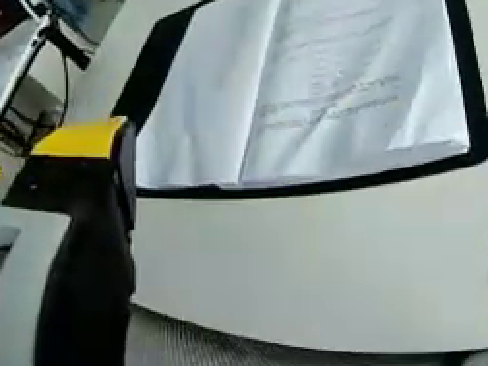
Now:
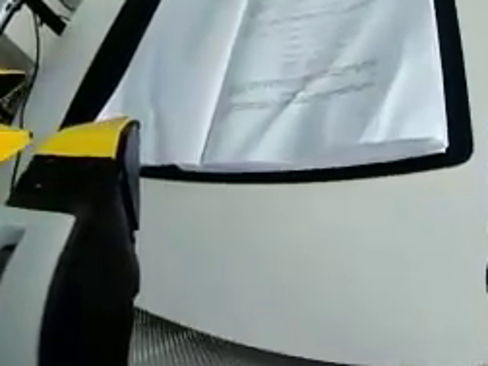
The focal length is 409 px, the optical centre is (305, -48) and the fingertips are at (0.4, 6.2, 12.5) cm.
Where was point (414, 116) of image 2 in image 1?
[437, 122]
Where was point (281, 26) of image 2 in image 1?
[307, 49]
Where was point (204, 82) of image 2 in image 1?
[236, 105]
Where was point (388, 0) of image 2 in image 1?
[405, 19]
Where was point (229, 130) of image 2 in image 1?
[264, 149]
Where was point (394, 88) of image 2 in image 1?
[416, 98]
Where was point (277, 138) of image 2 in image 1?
[311, 152]
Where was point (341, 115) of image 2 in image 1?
[370, 127]
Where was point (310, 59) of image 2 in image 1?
[337, 78]
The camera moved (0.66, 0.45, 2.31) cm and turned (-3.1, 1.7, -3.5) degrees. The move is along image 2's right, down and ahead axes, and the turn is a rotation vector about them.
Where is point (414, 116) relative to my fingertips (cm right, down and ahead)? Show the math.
Match in image 1: (437, 122)
Lens distortion: too large to triangulate
Estimated depth ~ 22.3 cm
Right of the camera ~ 6.5 cm
Down from the camera ~ 9.7 cm
From the fingertips = (right, down, depth) - fingertips = (6.5, 9.7, 22.3) - (0.4, 6.2, 12.5) = (6.1, 3.5, 9.8) cm
Would the fingertips close on that exact spot? no
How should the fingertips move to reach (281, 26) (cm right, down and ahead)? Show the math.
Match in image 1: (307, 49)
Lens distortion: small
Without the rotation = (307, 49) rotated by (3.1, -1.7, 3.5) degrees = (290, 26)
Parallax in x = 290 - 281 = 9 px, too small to triangulate
Estimated depth ~ 35.6 cm
Right of the camera = (x - centre x) * depth / focal length = (281 - 305) * 35.6 / 409 = -2.1 cm
Down from the camera = (y - centre y) * depth / focal length = (26 - (-48)) * 35.6 / 409 = 6.4 cm
From the fingertips = (right, down, depth) - fingertips = (-2.1, 6.4, 35.6) - (0.4, 6.2, 12.5) = (-2.5, 0.2, 23.1) cm
Would the fingertips close on that exact spot? no
